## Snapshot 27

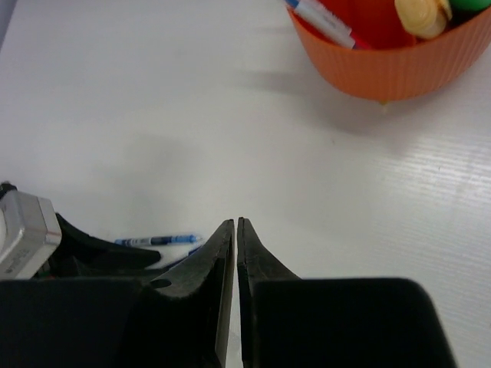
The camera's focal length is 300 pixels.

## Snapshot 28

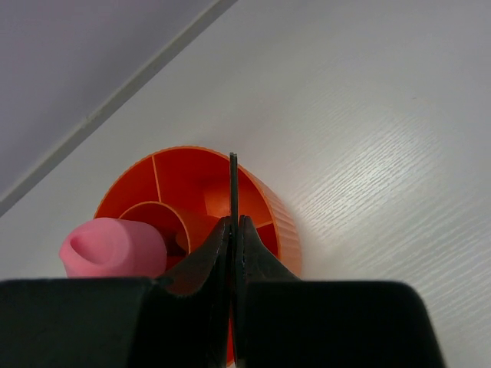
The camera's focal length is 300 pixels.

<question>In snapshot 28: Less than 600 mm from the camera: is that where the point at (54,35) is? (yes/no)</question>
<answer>Yes</answer>
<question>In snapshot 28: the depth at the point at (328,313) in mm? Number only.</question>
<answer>32</answer>
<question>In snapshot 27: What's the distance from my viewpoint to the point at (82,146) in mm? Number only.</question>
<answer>425</answer>
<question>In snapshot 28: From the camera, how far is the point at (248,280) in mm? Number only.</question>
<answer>77</answer>
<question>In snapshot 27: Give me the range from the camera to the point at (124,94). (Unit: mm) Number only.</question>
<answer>407</answer>
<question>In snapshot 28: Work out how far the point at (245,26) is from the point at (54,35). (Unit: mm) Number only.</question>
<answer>201</answer>
